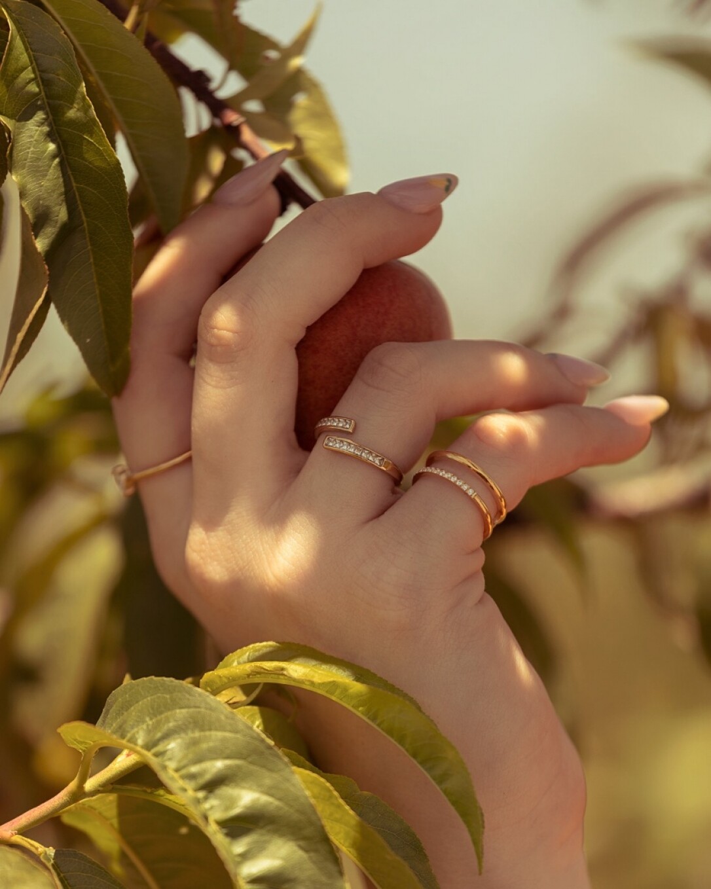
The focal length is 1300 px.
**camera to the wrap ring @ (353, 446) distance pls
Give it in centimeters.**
25.8 centimeters

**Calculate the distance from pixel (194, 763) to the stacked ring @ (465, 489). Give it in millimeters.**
84 millimeters

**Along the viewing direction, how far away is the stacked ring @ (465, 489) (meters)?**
0.257 meters

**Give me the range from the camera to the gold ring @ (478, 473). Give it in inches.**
10.2 inches

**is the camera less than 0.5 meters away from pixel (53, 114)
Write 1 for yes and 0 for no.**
1

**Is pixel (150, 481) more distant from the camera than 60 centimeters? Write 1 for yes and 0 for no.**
0

